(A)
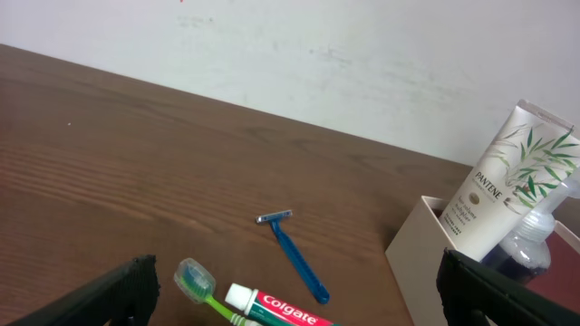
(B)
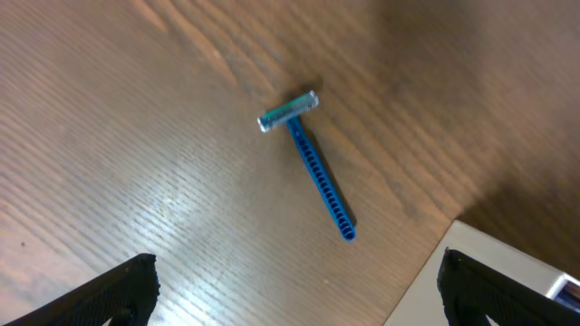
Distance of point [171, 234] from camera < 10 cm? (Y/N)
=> N
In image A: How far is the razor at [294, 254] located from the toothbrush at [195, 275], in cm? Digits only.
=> 10.8
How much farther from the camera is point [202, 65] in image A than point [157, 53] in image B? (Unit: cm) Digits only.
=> 35.0
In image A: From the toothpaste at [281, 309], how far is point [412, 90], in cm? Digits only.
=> 49.3
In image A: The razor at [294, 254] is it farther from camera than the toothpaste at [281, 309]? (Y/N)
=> Y
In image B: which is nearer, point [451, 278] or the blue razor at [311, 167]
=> point [451, 278]
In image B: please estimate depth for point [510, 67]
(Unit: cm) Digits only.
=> 23.2
